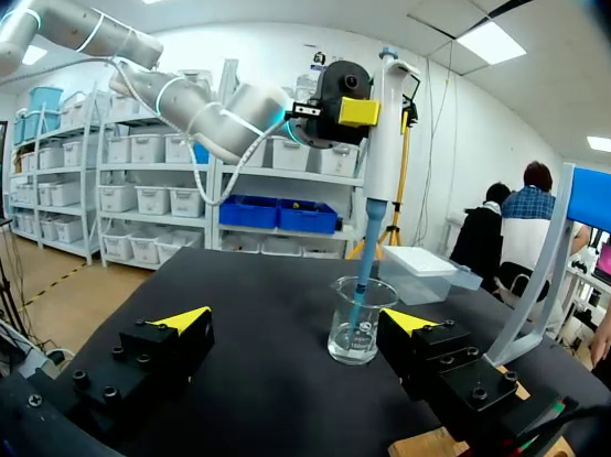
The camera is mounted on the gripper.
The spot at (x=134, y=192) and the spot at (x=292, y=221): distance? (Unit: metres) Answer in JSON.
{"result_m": 1.47}

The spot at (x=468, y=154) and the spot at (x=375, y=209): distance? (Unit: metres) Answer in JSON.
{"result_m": 3.00}

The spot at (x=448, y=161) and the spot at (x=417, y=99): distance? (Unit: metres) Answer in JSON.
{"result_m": 0.79}

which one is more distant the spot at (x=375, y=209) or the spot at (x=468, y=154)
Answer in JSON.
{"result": "spot at (x=468, y=154)"}

